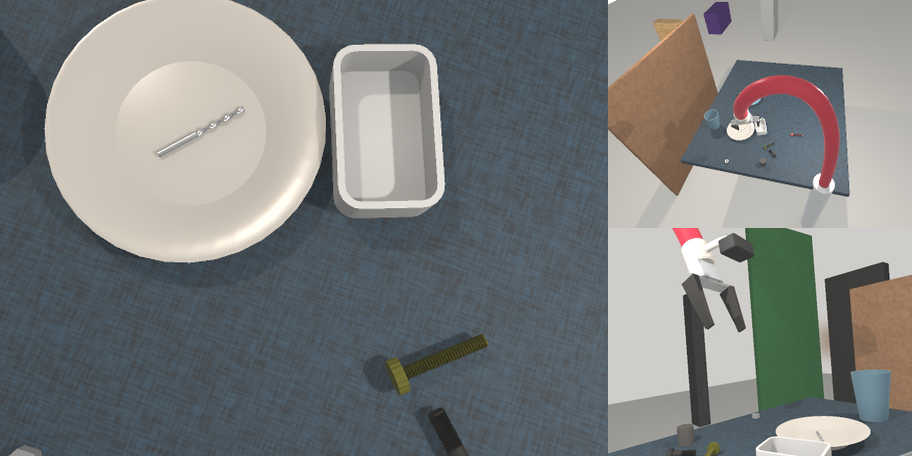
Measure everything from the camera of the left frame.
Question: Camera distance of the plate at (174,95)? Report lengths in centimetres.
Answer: 32.6 centimetres.

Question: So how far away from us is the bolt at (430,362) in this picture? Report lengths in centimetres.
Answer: 30.0 centimetres.

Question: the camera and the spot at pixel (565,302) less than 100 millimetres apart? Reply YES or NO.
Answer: NO.

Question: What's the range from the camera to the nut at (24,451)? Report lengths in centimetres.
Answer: 29.0 centimetres.

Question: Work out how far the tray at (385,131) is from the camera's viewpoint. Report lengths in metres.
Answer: 0.328 metres.

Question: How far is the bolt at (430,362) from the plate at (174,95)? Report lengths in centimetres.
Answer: 20.7 centimetres.

